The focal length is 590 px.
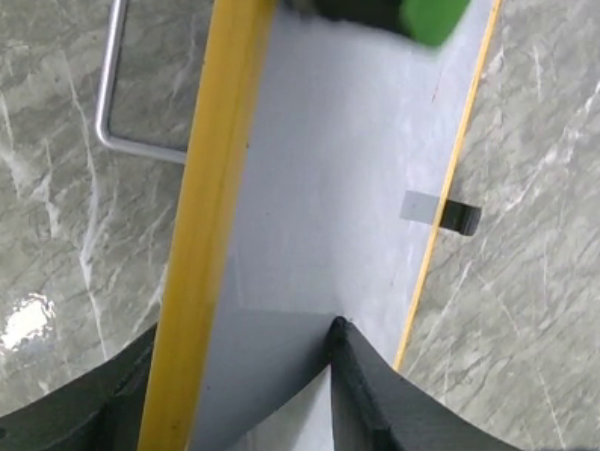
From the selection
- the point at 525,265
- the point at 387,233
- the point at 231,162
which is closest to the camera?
the point at 231,162

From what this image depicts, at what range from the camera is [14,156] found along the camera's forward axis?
7.88 inches

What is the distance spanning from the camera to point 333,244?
0.419 ft

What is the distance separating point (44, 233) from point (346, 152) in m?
0.138

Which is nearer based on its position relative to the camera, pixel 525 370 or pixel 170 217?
pixel 170 217

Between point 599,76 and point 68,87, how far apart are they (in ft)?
0.882

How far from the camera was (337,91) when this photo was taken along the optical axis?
4.15 inches

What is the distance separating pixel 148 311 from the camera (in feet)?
0.776

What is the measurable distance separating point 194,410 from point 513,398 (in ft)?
1.051

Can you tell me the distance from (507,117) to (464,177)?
3.7 centimetres

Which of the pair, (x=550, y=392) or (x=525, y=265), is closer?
(x=525, y=265)

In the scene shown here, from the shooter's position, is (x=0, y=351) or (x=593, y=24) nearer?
(x=0, y=351)

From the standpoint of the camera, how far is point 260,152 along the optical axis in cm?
8.3

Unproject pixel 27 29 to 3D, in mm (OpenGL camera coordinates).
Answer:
(-89, 64, -193)

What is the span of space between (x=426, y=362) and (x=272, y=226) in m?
0.245

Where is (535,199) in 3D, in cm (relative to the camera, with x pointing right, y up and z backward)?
(12.7, 1.4, -32.4)

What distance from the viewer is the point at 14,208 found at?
0.669 feet

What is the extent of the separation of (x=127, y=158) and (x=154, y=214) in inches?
0.94

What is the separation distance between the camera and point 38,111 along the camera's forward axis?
0.658 feet

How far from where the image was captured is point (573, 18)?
30.4 cm

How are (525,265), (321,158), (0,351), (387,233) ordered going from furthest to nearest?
(525,265)
(0,351)
(387,233)
(321,158)

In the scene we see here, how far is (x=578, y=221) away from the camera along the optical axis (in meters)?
0.345

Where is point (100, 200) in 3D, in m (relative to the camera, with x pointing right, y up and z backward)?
(-0.074, 0.009, -0.217)
